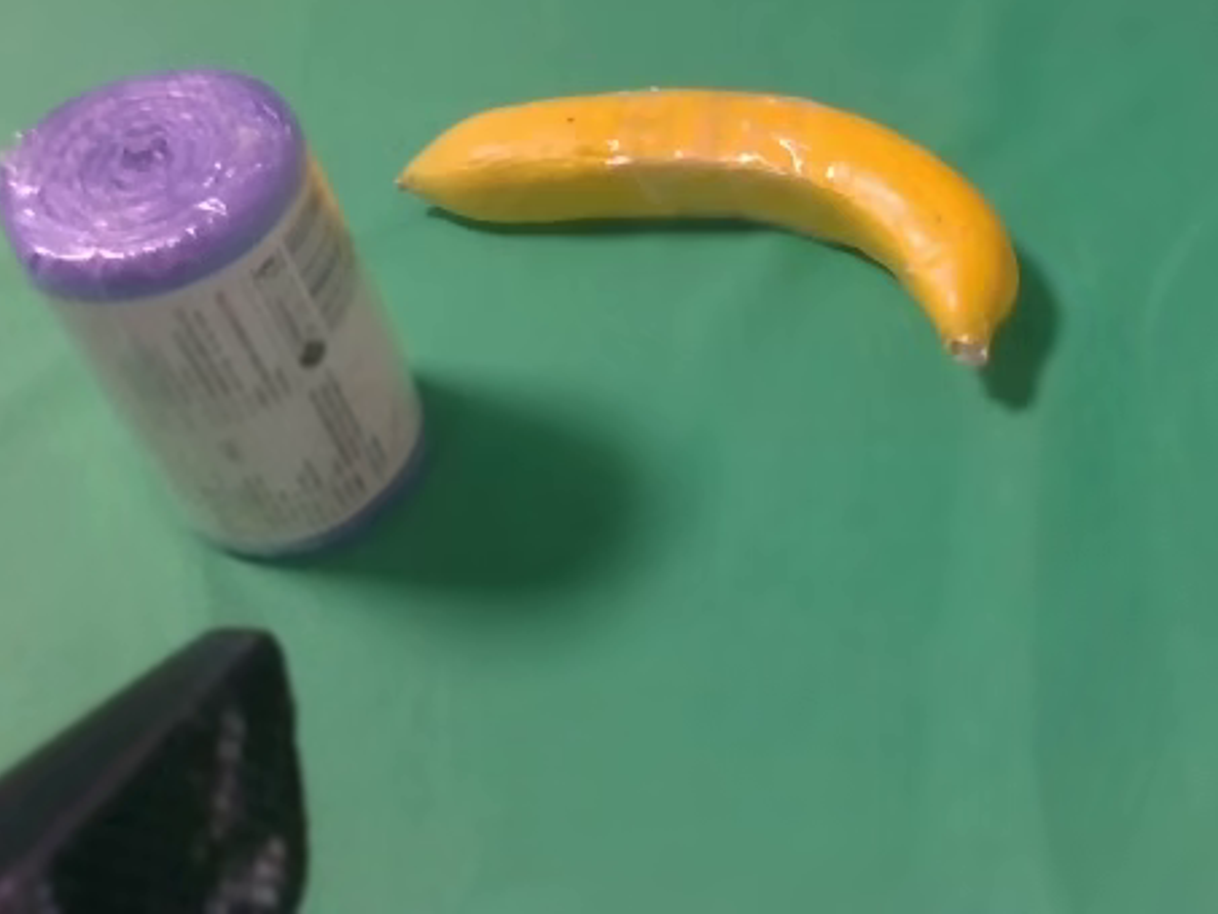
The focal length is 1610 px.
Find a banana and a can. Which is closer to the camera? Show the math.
Banana: pixel (735, 176), depth: about 45.5 cm
Can: pixel (213, 310), depth: about 33.9 cm
Compare the depths: 33.9 < 45.5
Answer: can
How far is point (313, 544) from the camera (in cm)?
40.3
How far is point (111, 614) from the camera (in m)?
0.401
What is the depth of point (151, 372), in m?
0.347
